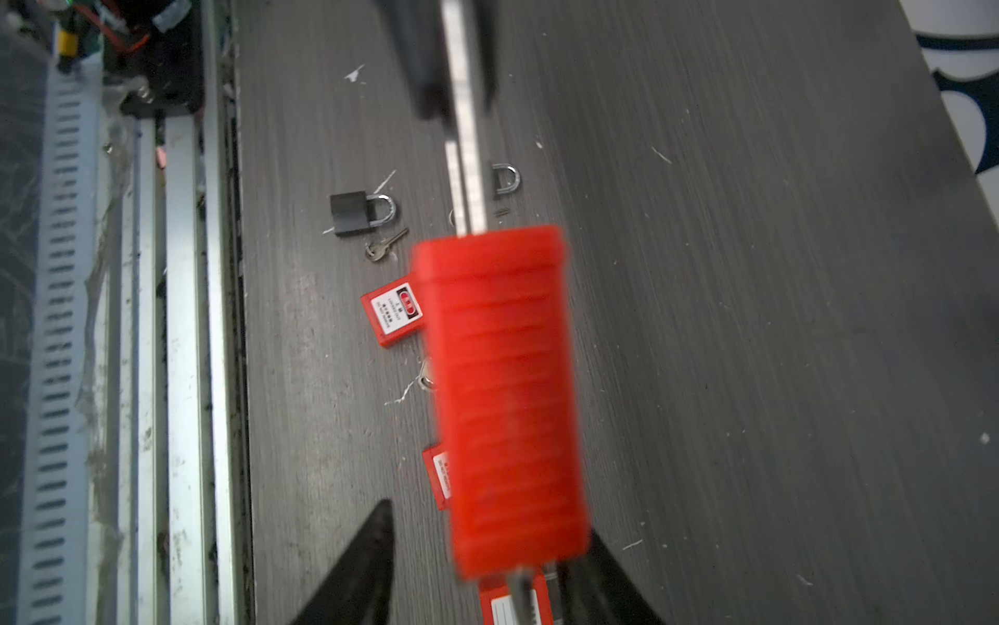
For a grab at the centre of this view, which way would the grab be too far relative to the black padlock near 348,204, left or right? right
Would the black padlock near 348,204 get closer to the centre if the camera's view shifted left? yes
